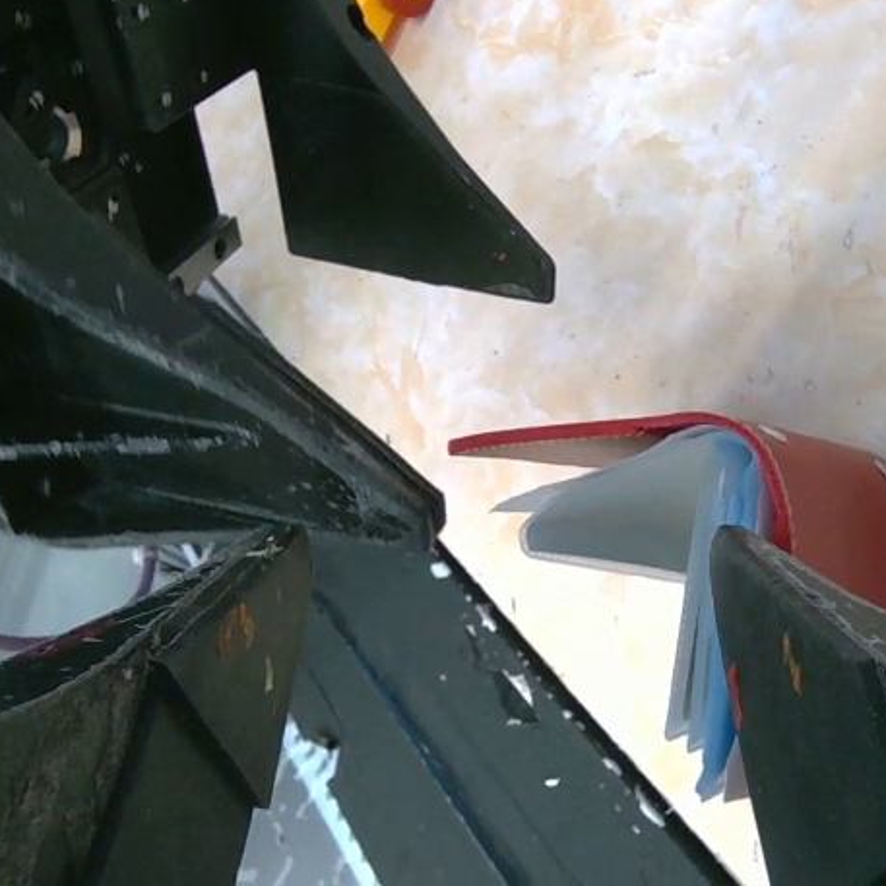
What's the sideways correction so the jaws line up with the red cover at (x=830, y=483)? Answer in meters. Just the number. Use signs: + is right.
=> +0.069
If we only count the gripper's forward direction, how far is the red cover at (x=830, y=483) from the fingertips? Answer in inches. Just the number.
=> 1.0
